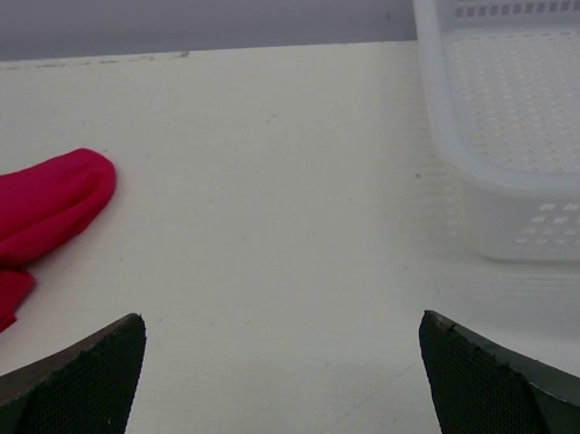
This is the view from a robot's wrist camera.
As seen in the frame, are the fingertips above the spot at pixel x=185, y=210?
no

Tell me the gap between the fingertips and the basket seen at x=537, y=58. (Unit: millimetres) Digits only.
394

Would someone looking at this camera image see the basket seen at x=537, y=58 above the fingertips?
yes

